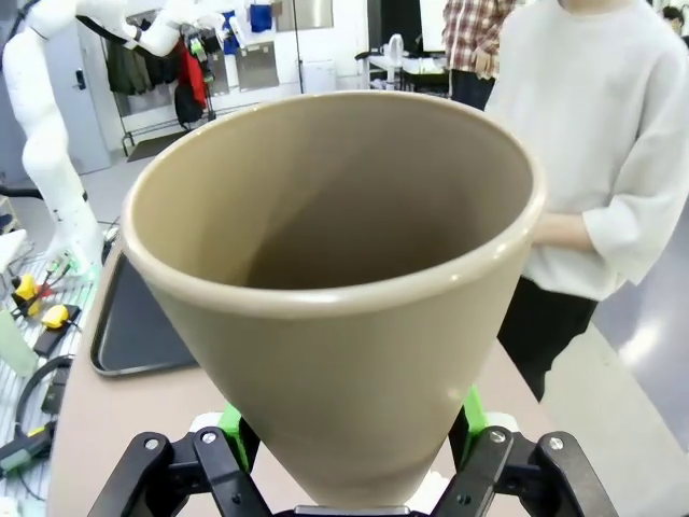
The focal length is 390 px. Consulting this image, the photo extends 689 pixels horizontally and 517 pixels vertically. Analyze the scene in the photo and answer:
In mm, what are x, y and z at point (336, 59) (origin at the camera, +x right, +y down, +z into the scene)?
(-104, -2332, 3928)

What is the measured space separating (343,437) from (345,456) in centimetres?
1.3

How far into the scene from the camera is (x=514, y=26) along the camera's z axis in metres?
0.571

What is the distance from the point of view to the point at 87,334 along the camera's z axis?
512 mm

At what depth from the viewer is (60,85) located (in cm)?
277.6

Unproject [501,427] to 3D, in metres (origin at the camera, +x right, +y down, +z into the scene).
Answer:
(0.045, 0.045, 0.100)

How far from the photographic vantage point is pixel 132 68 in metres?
3.026

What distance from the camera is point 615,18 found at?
14.91 inches

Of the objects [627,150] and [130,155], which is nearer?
[627,150]

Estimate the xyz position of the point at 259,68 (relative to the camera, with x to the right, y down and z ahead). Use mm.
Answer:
(-915, -2138, 3721)

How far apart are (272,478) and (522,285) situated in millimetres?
545

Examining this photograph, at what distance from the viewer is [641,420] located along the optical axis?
113.2 cm

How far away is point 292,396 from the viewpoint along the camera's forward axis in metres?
0.065

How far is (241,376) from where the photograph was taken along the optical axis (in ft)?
0.212

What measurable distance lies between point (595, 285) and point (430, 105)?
24.41 inches

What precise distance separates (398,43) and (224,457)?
3.245 m

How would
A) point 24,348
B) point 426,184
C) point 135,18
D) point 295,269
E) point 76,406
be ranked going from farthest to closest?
point 135,18, point 24,348, point 76,406, point 295,269, point 426,184

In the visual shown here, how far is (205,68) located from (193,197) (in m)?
4.219

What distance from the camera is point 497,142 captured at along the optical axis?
80 millimetres

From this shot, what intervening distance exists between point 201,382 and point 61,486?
9.21 inches

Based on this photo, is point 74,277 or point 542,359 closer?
point 542,359

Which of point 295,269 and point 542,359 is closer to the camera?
point 295,269

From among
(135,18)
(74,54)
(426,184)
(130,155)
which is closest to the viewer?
(426,184)
